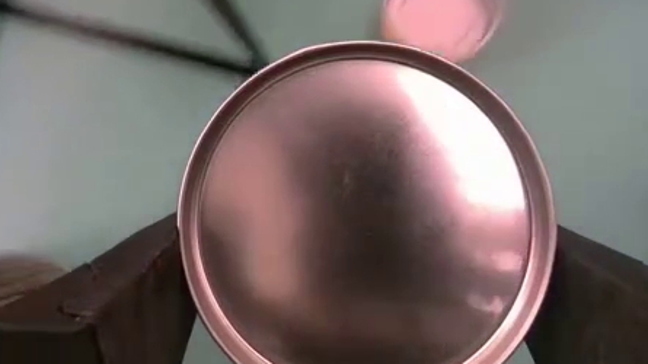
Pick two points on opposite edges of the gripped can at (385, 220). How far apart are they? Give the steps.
True size ≈ 6.6 cm
Endpoints: (178, 220), (555, 220)
Size in pixels = 555 - 178 = 377 px
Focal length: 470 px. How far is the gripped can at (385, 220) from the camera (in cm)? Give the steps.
Depth = focal length · true size / size in pixels = 470 · 6.6 / 377 = 8.2 cm
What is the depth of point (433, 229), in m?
0.082
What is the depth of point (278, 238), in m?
0.084
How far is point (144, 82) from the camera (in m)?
0.306
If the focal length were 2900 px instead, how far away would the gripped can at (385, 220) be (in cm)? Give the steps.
Depth = focal length · true size / size in pixels = 2900 · 6.6 / 377 = 50.8 cm
